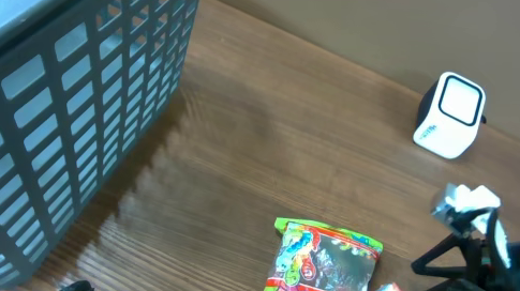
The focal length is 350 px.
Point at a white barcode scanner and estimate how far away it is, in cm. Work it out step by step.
Position in the image: (451, 105)
Edge pixels: (432, 151), (468, 79)
Size in the image = √((468 − 432)² + (151 − 79)²) = 80 px
Actual size ≈ 14.0 cm
Depth = focal length × actual size / size in the image = 350 × 14.0 / 80 = 61.2 cm
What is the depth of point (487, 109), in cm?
69.0
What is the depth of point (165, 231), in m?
0.396
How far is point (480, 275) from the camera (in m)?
0.306
